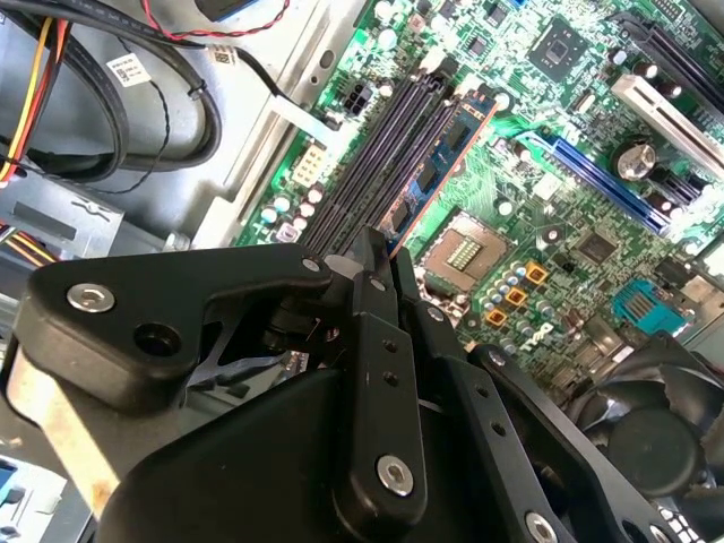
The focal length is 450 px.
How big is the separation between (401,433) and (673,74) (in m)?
0.239

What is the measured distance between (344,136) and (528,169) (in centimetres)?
10.3

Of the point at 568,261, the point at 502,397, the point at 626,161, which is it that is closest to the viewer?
the point at 502,397

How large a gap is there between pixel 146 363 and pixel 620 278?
29.5cm

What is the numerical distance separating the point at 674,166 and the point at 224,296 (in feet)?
0.874

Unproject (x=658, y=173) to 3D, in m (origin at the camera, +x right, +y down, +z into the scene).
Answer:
(0.164, -0.054, 0.244)

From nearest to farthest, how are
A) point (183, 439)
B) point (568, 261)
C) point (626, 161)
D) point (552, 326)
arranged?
point (183, 439) < point (626, 161) < point (568, 261) < point (552, 326)

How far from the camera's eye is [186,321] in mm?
73

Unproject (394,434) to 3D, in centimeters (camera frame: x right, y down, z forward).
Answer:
(0.5, 2.6, 7.0)

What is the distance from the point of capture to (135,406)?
6.4 centimetres

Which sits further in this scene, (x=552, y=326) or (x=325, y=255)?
(x=552, y=326)

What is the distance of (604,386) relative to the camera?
0.255 meters

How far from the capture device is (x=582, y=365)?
1.024 ft

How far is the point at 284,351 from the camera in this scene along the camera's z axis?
0.108 metres

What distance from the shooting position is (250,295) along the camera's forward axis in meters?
0.091

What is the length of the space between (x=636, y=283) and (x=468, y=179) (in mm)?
133

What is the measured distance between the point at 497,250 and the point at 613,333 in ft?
0.305

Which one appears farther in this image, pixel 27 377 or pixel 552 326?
pixel 552 326

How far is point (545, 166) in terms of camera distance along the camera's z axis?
0.246 metres

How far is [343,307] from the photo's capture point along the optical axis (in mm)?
111

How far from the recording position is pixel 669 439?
0.212 metres

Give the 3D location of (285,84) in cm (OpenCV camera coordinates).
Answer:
(-3.9, -9.7, 23.2)

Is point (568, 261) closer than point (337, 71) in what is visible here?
No
